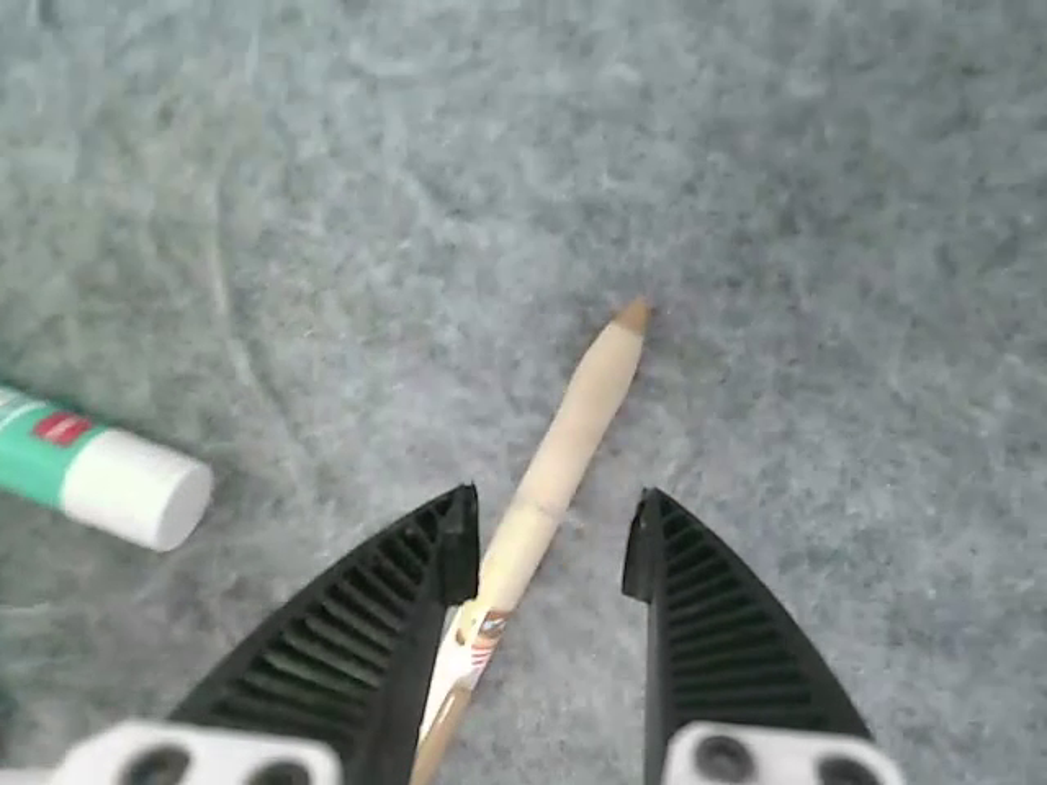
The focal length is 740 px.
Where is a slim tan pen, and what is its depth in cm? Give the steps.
Pixel: (601, 380)
Edges: (498, 527), (545, 550)
Size in the image = √((545 - 498)² + (550 - 527)²) = 52 px
Physical size ≈ 1.1 cm
Distance from the camera = focal length × physical size / size in the image = 740 × 1.1 / 52 = 15.7 cm
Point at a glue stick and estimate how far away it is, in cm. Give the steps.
Pixel: (125, 486)
Edges: (75, 521), (110, 429)
Size in the image = √((110 - 75)² + (521 - 429)²) = 98 px
Physical size ≈ 2.1 cm
Distance from the camera = focal length × physical size / size in the image = 740 × 2.1 / 98 = 15.9 cm
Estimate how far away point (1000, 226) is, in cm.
14.0
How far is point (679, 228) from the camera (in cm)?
14.9
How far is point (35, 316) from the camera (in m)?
0.169
